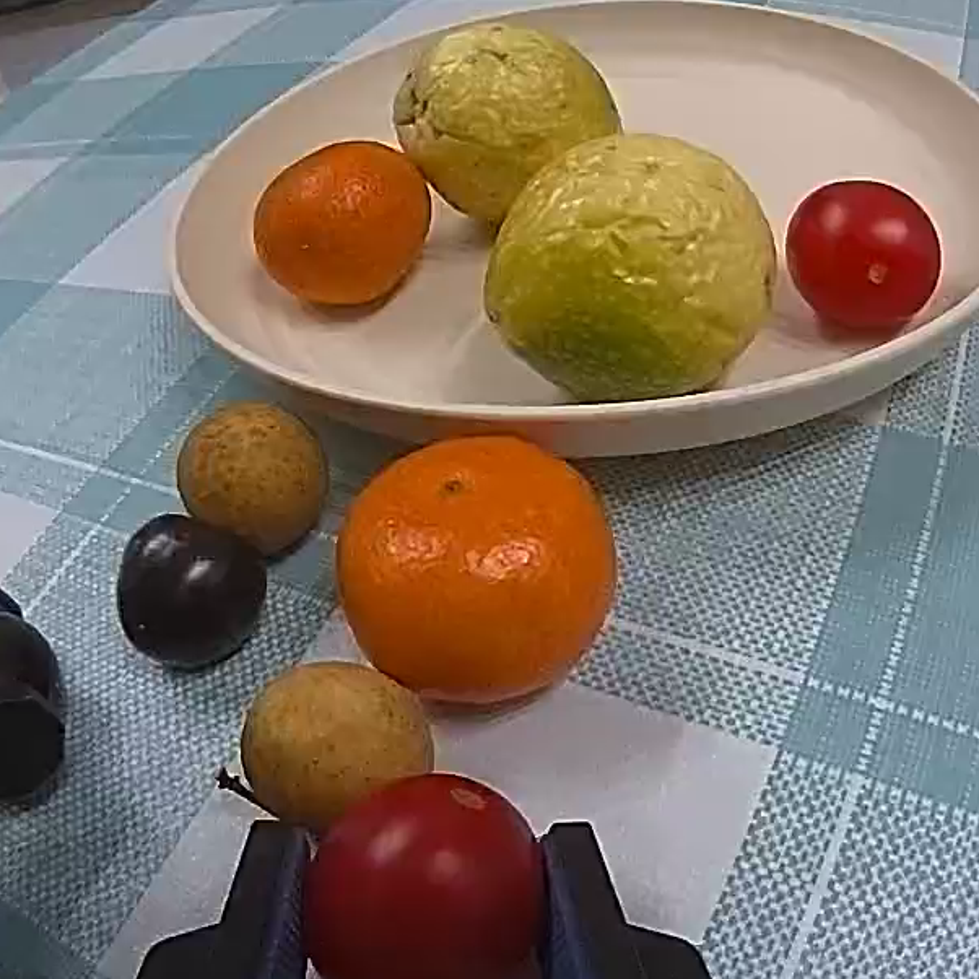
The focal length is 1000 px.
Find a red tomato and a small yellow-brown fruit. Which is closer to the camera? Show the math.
Red tomato: at (430, 880), depth: about 10.7 cm
Small yellow-brown fruit: at (249, 469), depth: about 16.2 cm
Depths: 10.7 < 16.2
Closer to the camera: red tomato
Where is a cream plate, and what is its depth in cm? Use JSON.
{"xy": [809, 101], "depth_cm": 23.2}
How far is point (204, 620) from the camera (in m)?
0.156
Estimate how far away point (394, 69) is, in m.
0.265
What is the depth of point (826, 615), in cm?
14.7
